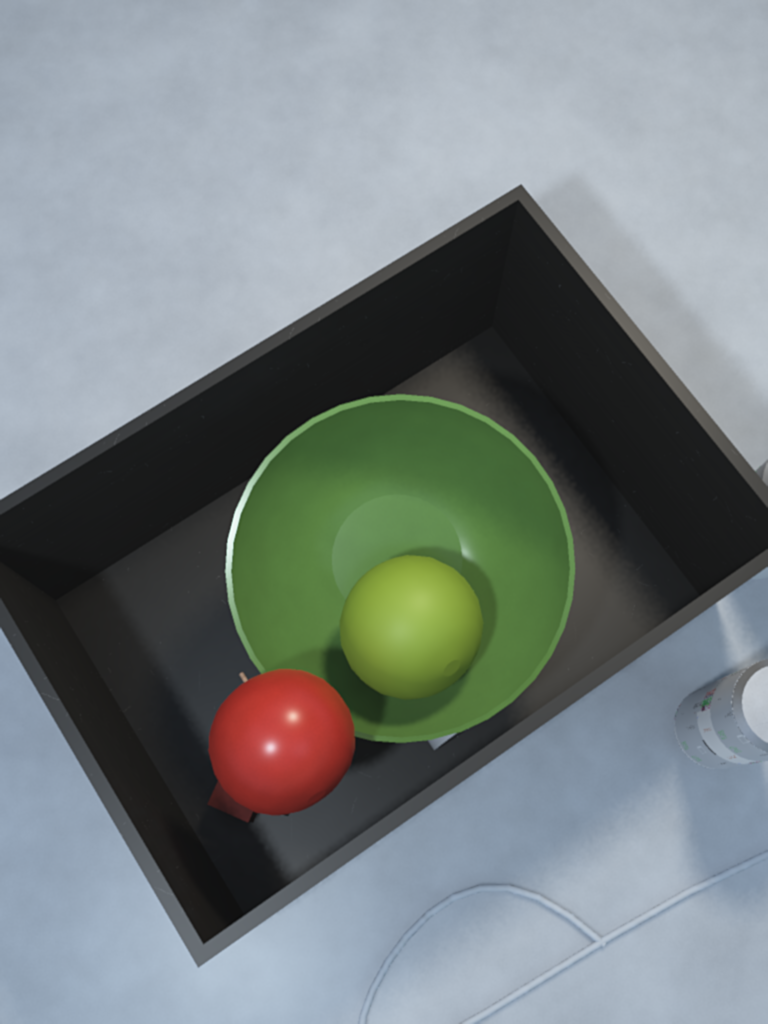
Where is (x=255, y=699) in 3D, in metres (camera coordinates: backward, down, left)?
(-0.545, 0.094, 0.064)

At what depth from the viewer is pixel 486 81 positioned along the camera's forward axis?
860 millimetres

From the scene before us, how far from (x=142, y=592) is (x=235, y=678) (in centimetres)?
8.8

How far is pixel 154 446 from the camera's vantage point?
62.6cm

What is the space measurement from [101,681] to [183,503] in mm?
128

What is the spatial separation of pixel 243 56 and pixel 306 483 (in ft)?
1.379

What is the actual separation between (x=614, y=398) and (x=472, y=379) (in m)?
0.136

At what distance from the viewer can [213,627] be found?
0.735 meters

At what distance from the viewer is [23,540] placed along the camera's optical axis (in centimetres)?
62.8

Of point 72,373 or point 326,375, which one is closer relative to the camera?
point 326,375

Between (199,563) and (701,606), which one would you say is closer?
(701,606)

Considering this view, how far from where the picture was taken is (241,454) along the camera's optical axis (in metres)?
0.717

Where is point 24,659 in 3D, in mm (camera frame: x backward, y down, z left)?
(-562, 76, 186)

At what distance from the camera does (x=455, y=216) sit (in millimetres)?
826

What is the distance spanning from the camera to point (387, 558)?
0.660 m

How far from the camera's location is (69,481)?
0.599m

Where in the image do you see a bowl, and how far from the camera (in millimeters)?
(387, 508), 658 millimeters

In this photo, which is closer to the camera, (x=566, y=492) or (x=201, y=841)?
(x=201, y=841)
